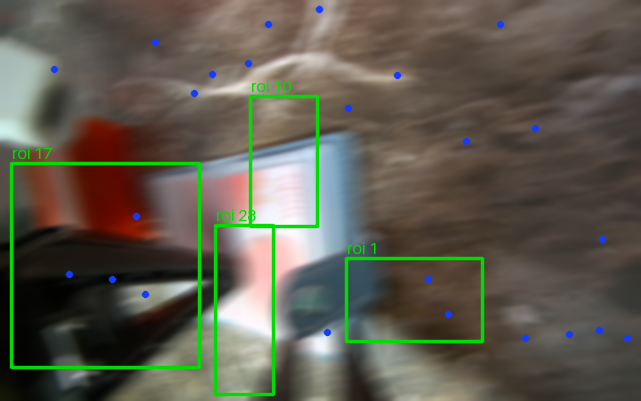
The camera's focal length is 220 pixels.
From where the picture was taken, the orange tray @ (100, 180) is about 7 inches away.
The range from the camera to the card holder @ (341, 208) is 4 inches.
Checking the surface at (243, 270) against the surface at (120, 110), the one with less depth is the surface at (243, 270).
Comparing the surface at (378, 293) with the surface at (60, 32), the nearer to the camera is the surface at (378, 293).
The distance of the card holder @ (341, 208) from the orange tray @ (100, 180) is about 7 inches.
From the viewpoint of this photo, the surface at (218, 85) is 5 inches away.
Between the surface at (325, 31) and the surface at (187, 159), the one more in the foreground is the surface at (325, 31).
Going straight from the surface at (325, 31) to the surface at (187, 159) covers 5 inches.
